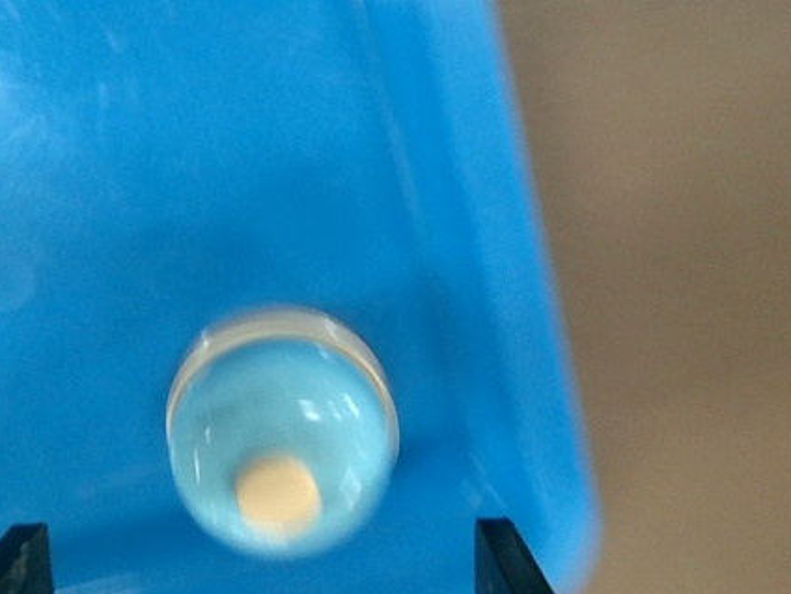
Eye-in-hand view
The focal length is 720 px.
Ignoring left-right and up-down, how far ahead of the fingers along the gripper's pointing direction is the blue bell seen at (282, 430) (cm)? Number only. 1.8
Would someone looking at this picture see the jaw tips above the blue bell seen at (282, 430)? no
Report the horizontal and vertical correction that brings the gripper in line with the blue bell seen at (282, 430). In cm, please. right: 0.4, up: 1.8
